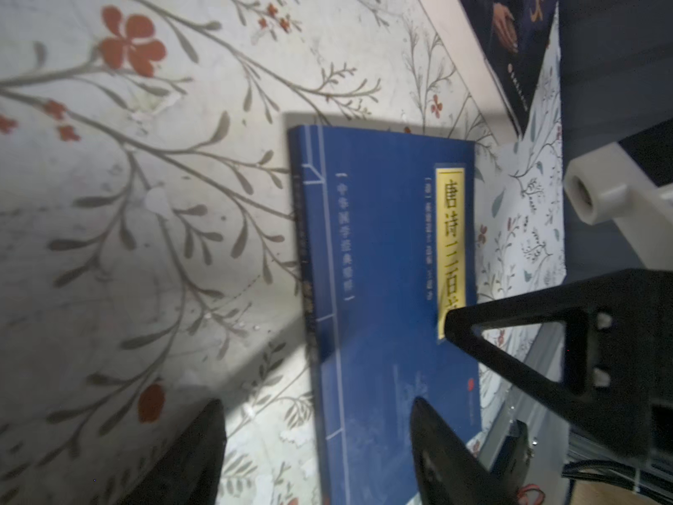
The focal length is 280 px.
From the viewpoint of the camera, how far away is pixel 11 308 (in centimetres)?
5.9

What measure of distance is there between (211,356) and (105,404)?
0.095 ft

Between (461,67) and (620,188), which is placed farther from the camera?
(461,67)

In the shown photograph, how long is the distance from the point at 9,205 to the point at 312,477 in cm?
13.9

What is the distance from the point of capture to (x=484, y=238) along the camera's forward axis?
0.227 meters

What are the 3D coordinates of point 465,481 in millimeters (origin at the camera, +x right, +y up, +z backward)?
(28, -47, -64)

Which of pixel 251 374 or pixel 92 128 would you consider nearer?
pixel 92 128

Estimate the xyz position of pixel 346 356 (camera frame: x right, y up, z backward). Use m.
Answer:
(0.004, -0.041, -0.119)

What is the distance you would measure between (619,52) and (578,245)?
20.6 centimetres

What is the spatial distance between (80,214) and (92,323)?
26 mm

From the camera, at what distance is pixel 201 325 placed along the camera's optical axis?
0.088 meters

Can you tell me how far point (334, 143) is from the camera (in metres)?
0.108

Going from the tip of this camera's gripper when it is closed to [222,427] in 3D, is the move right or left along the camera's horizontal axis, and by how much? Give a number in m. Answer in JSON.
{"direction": "left", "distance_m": 0.030}

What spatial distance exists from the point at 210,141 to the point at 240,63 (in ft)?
0.088

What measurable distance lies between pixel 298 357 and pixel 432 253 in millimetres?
86

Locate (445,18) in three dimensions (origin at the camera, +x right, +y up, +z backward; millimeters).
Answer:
(57, 117, -156)

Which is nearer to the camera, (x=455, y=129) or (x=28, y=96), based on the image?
(x=28, y=96)

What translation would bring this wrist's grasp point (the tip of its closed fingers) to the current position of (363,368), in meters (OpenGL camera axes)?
(0.019, 0.003, -0.031)

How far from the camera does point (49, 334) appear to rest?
0.063 meters

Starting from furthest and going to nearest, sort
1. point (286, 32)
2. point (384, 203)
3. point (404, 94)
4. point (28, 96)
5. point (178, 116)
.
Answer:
point (404, 94), point (384, 203), point (286, 32), point (178, 116), point (28, 96)

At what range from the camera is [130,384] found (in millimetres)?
75

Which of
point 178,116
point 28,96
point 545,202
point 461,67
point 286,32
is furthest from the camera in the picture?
point 545,202

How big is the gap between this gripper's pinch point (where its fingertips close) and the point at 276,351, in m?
0.025

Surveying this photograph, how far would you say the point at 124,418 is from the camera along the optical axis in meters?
0.075

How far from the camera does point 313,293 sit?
0.108m

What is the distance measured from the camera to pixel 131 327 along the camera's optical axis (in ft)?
0.245

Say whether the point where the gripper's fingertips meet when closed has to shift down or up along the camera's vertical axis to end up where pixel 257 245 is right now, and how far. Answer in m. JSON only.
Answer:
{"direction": "up", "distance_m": 0.053}
